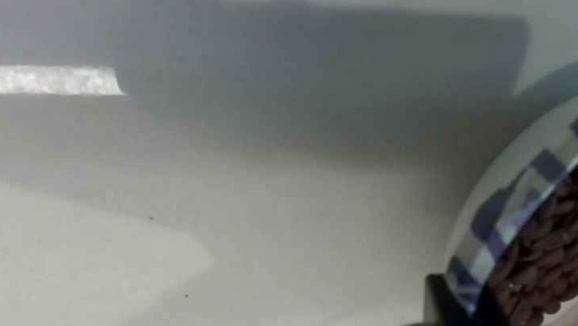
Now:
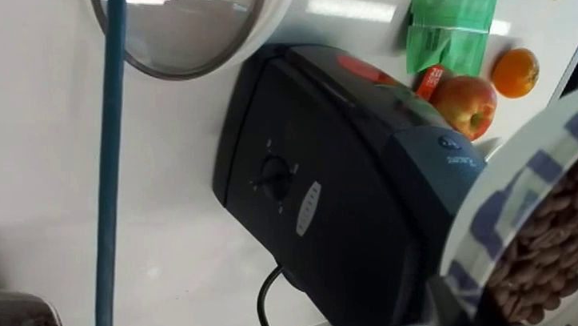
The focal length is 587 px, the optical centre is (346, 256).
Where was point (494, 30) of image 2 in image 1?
out of view
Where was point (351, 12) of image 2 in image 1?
out of view
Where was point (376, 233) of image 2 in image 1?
out of view
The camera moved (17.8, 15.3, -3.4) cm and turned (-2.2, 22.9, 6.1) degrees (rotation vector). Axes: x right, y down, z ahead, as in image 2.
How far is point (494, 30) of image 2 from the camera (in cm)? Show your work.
Same point in image 1: out of view, so can't triangulate
Estimated depth ≈ 61.3 cm
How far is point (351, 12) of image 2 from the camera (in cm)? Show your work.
Same point in image 1: out of view, so can't triangulate
Estimated depth ≈ 48.0 cm
